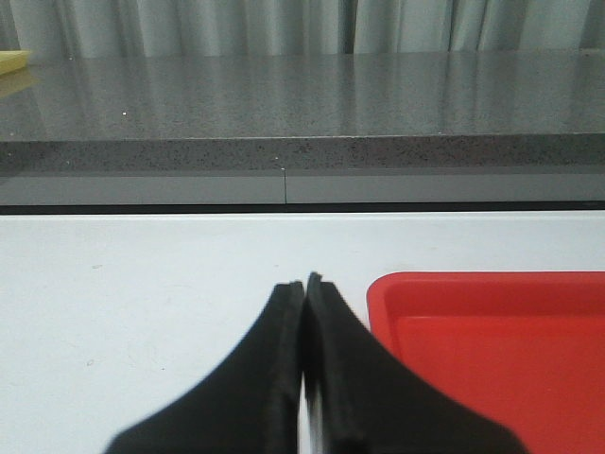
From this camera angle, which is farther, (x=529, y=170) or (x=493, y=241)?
(x=529, y=170)

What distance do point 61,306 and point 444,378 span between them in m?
0.33

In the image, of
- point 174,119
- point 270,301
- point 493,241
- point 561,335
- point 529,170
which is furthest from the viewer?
point 174,119

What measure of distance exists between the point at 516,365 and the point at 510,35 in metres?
1.00

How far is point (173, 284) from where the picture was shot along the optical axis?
1.449 feet

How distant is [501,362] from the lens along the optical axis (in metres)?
0.34

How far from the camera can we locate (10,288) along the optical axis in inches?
17.47

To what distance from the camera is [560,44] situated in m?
1.11

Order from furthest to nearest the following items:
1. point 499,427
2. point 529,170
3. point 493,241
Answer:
1. point 529,170
2. point 493,241
3. point 499,427

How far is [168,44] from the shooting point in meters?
1.08

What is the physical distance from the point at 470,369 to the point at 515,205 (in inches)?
11.56

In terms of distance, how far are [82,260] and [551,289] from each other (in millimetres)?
442

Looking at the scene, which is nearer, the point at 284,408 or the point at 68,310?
the point at 284,408

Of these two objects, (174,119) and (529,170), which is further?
(174,119)

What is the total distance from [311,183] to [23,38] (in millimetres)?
873

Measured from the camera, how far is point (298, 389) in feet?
0.29

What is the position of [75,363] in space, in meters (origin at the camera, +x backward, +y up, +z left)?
(-0.354, -0.119, 0.173)

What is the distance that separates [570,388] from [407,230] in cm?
23.6

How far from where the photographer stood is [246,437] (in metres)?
0.06

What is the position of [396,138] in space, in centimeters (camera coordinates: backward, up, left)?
(-51.8, 7.5, -10.4)

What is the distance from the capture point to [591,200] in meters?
0.56

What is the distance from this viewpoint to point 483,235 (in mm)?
511

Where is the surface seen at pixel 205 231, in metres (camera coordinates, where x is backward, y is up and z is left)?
(-0.533, -0.029, 0.112)
